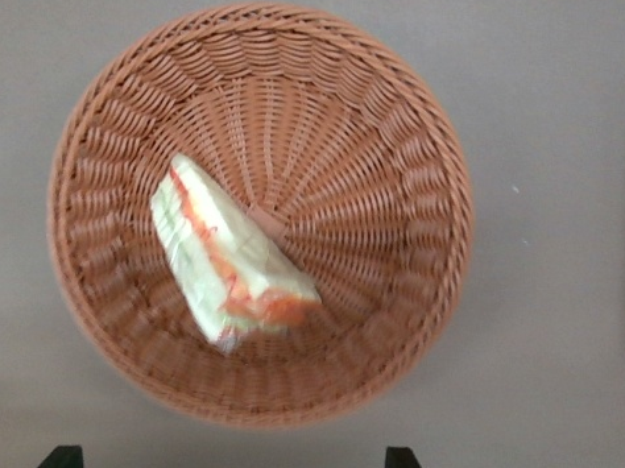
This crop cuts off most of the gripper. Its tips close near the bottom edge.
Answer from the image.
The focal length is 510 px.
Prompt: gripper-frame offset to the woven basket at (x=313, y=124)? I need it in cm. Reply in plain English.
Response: 4.0 cm right, 13.6 cm up and 23.1 cm forward, relative to the hand.

